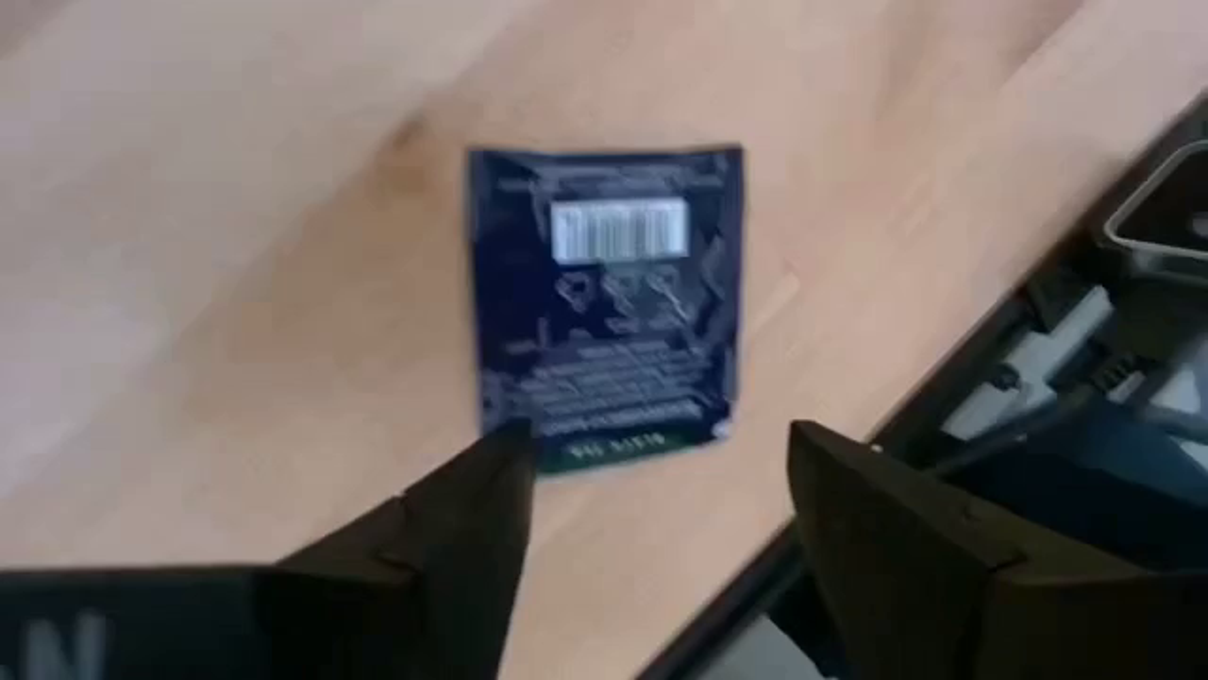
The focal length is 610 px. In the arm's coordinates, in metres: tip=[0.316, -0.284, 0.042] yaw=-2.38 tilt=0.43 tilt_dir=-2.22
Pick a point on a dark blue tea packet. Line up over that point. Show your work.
Dark blue tea packet: at (604, 301)
Going straight down, the gripper lands at: (584, 385)
Gap right in the picture ≈ 0.005 m
Gap up in the picture ≈ 0.020 m
Picture right, in the arm's axes = (cos(yaw), sin(yaw)) = (cos(-2.38), sin(-2.38)) = (-0.724, -0.690)
Picture up, in the arm's axes = (-sin(yaw), cos(yaw)) = (0.690, -0.724)
Move = gap right × picture right + gap up × picture up = 0.005 × (-0.724, -0.690) + 0.020 × (0.690, -0.724) = (0.010, -0.018) m
Target = tip + move = (0.316, -0.284) + (0.010, -0.018) = (0.326, -0.302) m
Length of the move = √(0.010² + (-0.018)²) = 0.021 m
Already lined up (within 0.02 m)? 0.021 ≥ 0.02, so no
